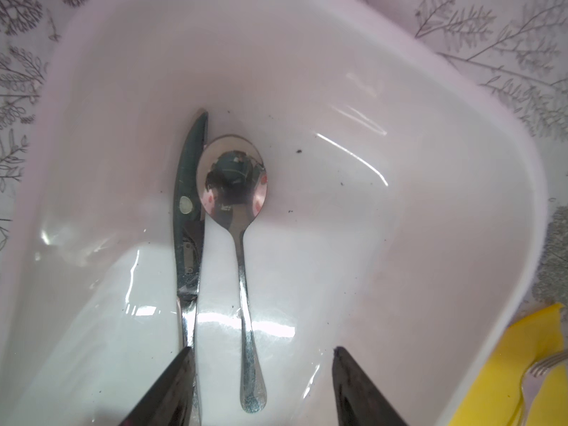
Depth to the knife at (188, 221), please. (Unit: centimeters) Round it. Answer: Its depth is about 12 cm.
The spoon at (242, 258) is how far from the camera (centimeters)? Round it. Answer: Maybe 14 cm.
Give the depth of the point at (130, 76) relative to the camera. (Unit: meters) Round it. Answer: The depth is 0.11 m.
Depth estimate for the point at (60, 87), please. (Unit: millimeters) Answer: Somewhere near 104 mm.
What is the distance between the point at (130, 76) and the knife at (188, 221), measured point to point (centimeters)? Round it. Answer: 7 cm or so.
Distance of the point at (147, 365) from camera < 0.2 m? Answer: yes
